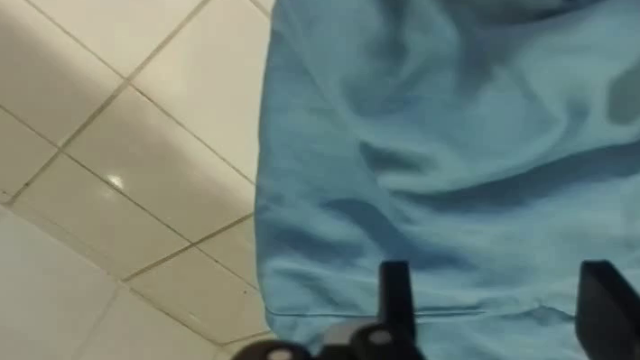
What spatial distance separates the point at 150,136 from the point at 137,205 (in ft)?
0.29

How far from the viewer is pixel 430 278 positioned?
0.871 ft

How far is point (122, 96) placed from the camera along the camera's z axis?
15.66 inches

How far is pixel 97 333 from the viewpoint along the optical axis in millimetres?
580

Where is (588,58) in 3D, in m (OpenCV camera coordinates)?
(0.079, -0.036, 0.191)

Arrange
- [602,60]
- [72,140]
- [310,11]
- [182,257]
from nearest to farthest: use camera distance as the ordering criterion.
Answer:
[602,60] → [310,11] → [72,140] → [182,257]

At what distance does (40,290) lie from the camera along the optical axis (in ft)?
1.85

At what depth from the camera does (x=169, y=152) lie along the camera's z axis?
42.4cm

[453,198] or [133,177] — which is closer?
[453,198]

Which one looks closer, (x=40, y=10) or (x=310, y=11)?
(x=310, y=11)

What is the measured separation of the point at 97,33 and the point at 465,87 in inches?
8.97

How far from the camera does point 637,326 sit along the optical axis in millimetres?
127

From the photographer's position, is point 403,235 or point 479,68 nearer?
point 479,68

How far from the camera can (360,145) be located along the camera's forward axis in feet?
0.83

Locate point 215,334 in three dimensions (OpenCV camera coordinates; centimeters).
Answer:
(-9.8, 14.6, 62.5)

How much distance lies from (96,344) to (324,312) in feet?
1.17

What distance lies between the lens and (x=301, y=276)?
0.28 metres

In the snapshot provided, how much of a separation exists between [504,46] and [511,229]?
0.236 ft

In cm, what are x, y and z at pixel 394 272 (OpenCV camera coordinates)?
(1.8, 2.2, 15.5)

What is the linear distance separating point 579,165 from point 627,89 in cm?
3.4

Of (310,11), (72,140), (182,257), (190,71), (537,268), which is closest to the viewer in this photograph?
(310,11)

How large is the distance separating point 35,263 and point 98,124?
19.9 cm

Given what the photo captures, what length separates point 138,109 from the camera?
40.2 cm
